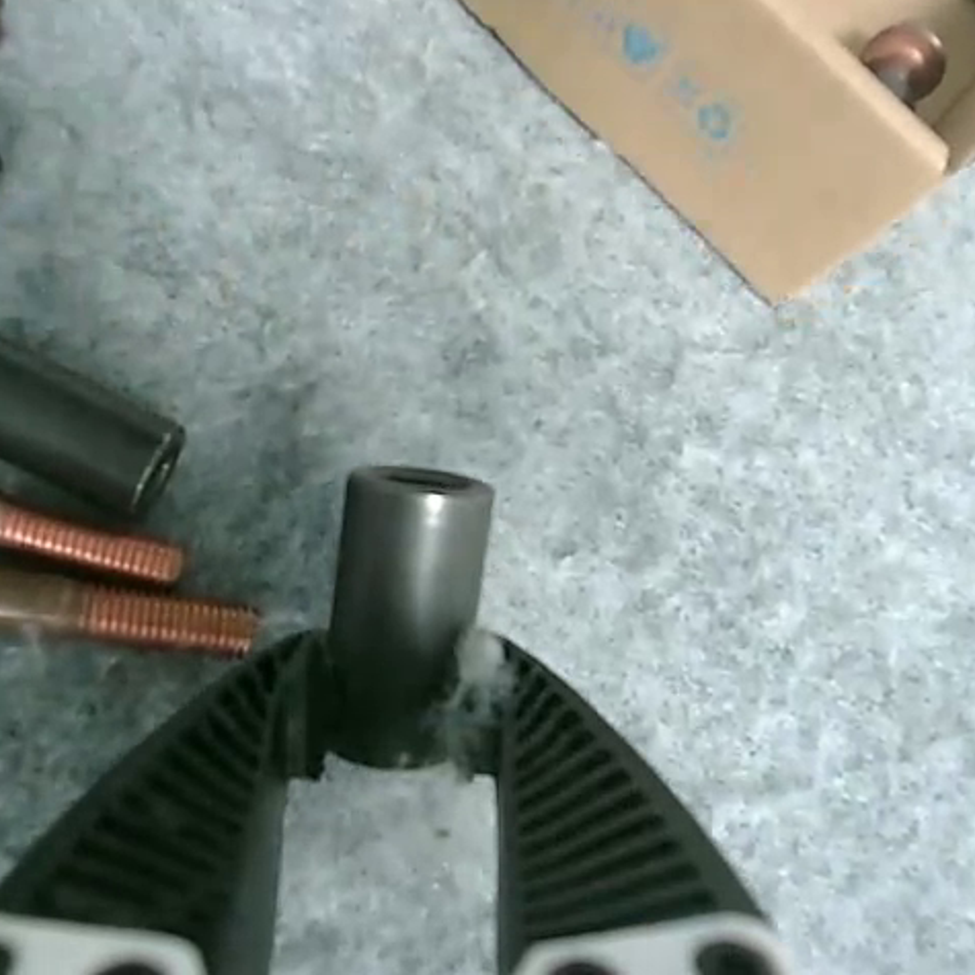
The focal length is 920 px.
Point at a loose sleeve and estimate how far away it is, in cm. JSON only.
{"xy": [62, 421], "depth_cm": 14.0}
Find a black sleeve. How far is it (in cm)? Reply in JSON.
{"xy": [411, 583], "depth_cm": 11.2}
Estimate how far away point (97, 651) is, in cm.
14.3
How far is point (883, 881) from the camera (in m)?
0.164
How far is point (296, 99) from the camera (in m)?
0.188
